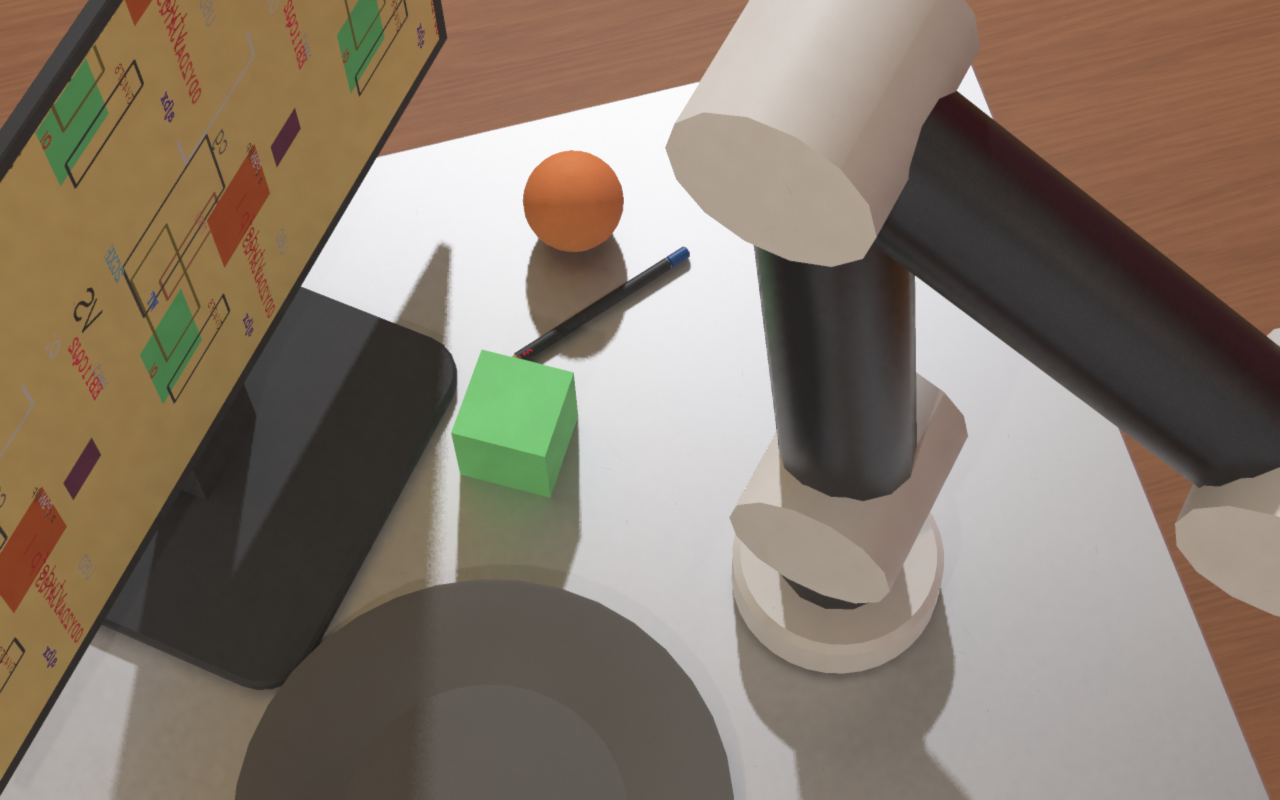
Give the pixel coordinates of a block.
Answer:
(515, 423)

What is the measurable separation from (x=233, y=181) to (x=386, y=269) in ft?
0.74

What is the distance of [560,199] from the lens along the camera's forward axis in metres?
1.23

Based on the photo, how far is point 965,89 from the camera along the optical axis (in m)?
1.32

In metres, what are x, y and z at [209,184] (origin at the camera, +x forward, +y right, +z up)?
(1.034, -0.198, 0.099)

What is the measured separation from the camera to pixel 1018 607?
3.856 feet

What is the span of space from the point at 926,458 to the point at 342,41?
1.168ft

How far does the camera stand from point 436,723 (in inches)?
45.25

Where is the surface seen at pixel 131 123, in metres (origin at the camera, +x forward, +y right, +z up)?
(0.940, -0.212, 0.116)

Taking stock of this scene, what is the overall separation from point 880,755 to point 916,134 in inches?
17.52

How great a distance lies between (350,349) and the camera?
124.2cm

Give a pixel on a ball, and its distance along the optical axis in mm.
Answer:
[573, 201], 1232 mm

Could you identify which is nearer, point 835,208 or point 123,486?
point 835,208

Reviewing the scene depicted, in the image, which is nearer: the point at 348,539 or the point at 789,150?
the point at 789,150

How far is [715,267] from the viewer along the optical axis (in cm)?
127.2

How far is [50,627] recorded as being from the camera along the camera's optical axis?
3.441 ft

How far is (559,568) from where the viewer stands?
1.19 m

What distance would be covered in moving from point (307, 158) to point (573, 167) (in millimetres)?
168

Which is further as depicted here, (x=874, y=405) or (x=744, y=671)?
(x=744, y=671)
